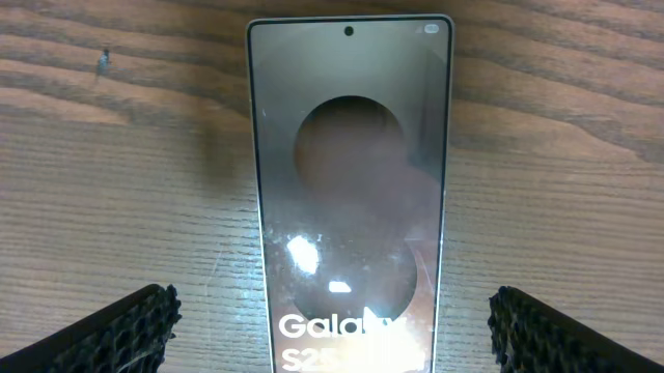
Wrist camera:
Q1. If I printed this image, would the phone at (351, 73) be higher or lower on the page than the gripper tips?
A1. Higher.

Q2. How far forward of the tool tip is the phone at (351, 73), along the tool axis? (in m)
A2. 0.062

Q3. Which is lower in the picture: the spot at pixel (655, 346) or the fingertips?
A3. The spot at pixel (655, 346).

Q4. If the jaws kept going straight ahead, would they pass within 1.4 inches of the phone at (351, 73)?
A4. No.

